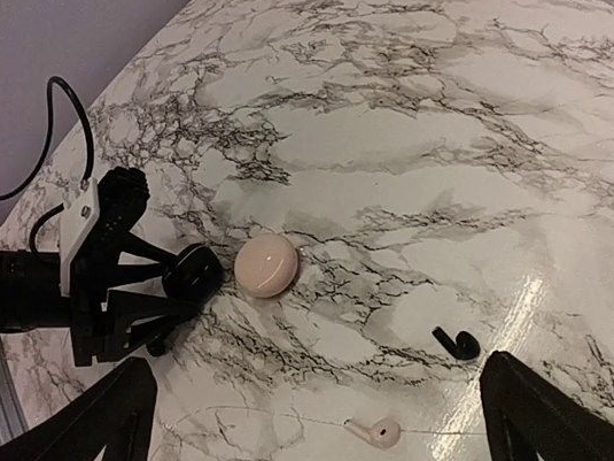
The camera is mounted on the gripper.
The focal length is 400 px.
[request] How far to the left or right of where the gripper is pointing is the small whitish earbud at <383, 433> in mm? Answer in JSON. Count right as positive.
[reply] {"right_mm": 38}
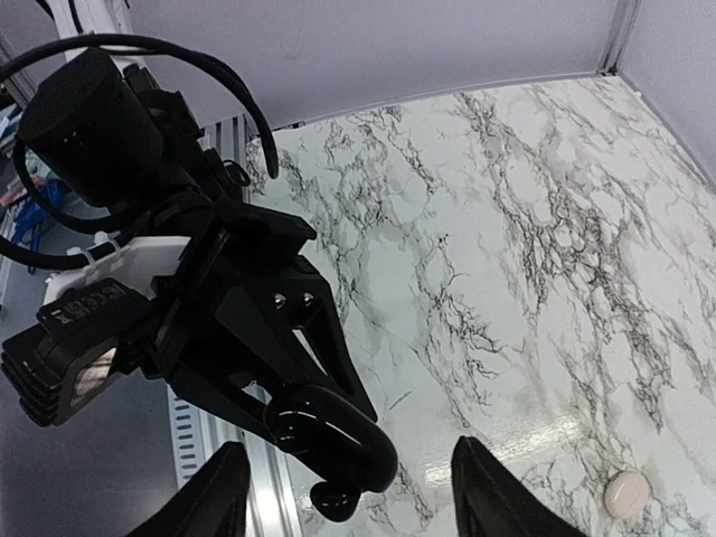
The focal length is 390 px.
[request] How far to the left or right of where the gripper is pointing is the small cream oval pebble at <628, 495> in mm? Answer in JSON. Positive means right.
[reply] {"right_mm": 267}
